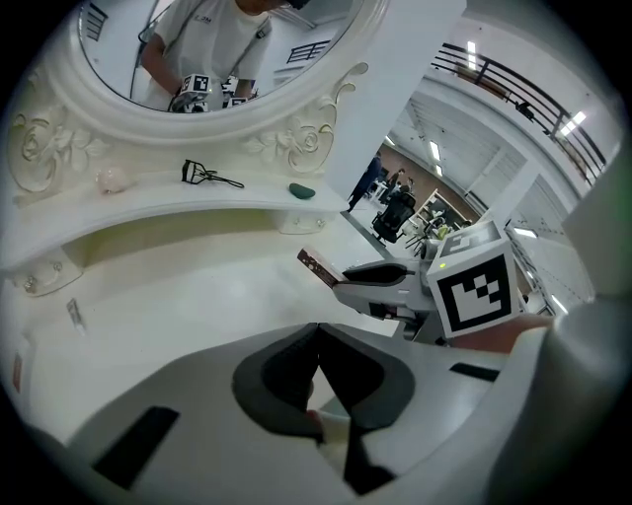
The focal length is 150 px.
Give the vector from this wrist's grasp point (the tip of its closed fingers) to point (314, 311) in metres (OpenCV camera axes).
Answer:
(-0.011, 0.045, 0.128)

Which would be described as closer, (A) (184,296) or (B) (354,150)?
(A) (184,296)

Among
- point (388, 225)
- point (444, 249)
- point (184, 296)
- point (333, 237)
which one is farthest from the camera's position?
point (388, 225)

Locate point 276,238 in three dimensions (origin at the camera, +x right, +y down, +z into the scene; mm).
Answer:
(-85, -30, 318)

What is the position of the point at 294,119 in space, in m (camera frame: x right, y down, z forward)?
(-0.043, -0.267, 0.241)

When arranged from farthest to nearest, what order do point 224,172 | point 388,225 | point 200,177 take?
point 388,225
point 224,172
point 200,177

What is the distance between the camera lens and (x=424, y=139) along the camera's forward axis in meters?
3.06

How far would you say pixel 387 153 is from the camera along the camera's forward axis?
14.060 ft

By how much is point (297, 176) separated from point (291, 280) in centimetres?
26.5

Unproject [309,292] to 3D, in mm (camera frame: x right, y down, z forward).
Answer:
(-12, 72, 259)

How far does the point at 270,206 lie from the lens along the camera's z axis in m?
0.24

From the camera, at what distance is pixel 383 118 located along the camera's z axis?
0.40 m

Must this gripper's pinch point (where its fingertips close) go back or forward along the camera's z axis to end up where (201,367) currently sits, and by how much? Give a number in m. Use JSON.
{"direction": "back", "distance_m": 0.064}

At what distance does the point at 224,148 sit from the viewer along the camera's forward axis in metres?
0.21

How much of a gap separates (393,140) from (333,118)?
561.6 cm

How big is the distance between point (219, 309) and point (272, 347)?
0.500ft

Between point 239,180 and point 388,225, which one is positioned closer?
point 239,180

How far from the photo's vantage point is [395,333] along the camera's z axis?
274 mm

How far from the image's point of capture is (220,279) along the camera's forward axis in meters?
0.20

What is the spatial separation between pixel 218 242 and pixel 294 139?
0.856ft

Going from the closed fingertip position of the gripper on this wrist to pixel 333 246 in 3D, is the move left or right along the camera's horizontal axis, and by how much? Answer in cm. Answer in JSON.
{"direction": "right", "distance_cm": 3.7}

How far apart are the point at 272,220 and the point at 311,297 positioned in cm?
20.2

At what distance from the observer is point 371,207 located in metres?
4.08

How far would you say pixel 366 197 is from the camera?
4462 mm

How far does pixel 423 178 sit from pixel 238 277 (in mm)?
5759

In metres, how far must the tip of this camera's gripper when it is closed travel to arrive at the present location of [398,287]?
0.08
